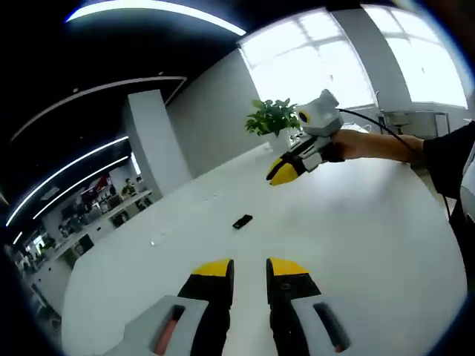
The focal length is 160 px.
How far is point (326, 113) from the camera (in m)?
0.227
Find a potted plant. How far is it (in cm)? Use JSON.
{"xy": [272, 118], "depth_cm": 90.4}
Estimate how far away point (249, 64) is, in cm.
214.8
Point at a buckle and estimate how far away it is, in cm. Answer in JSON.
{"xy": [242, 221], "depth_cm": 31.7}
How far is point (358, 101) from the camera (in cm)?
157.0
